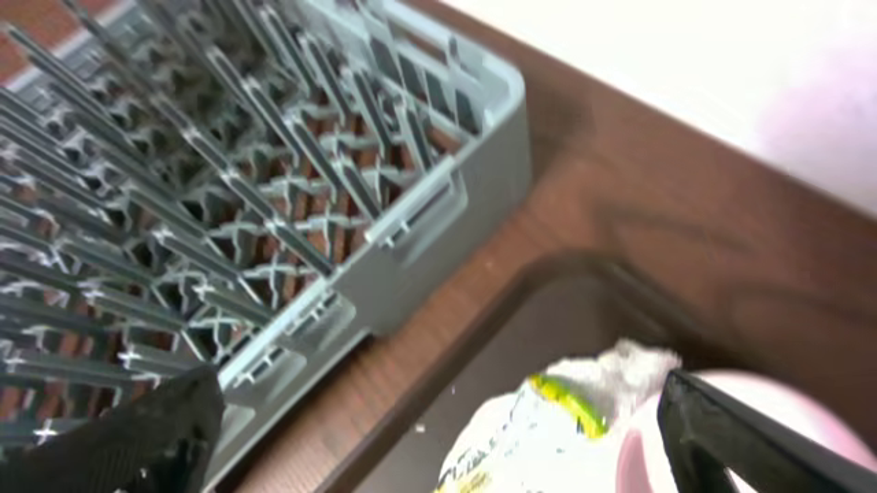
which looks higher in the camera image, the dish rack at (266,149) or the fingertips the dish rack at (266,149)
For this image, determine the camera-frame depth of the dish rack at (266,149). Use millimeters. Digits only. 385
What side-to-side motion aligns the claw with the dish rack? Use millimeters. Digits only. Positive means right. -148
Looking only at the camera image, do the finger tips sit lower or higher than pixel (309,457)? higher
